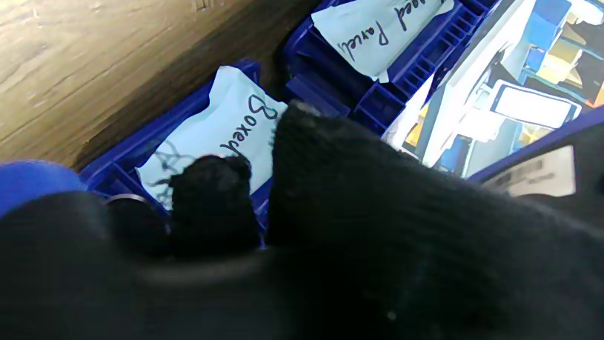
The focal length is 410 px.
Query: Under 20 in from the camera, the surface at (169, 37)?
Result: yes
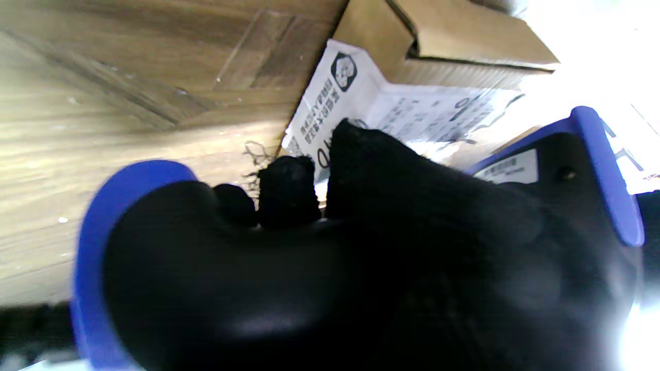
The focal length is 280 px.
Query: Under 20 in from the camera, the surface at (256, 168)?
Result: yes
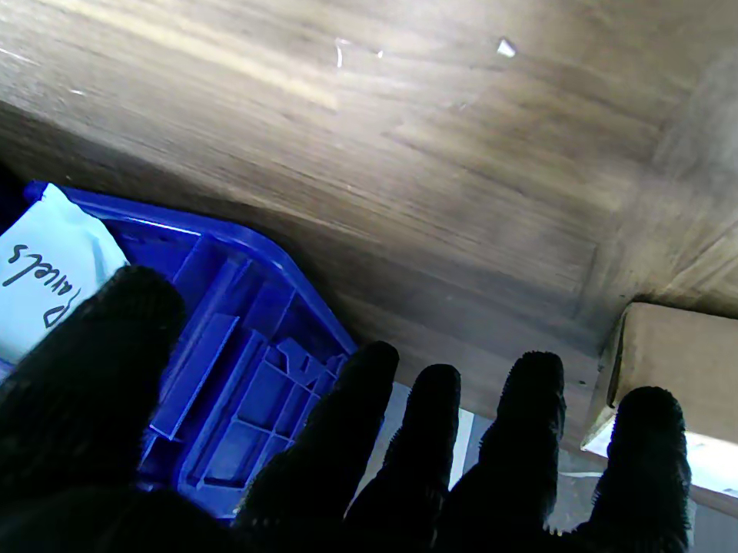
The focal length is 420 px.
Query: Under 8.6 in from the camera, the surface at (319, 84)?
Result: yes
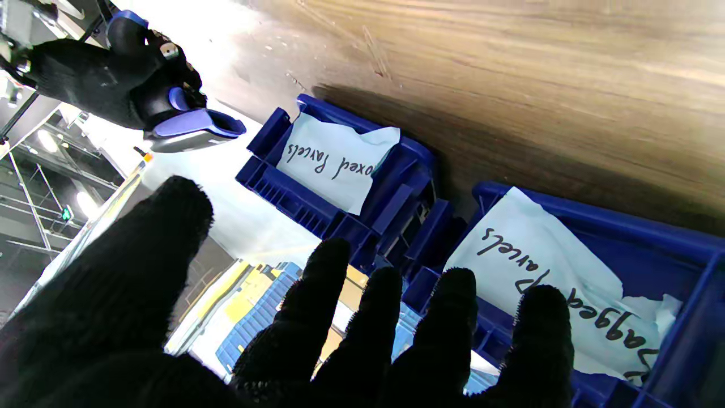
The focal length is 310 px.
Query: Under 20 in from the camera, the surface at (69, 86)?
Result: yes
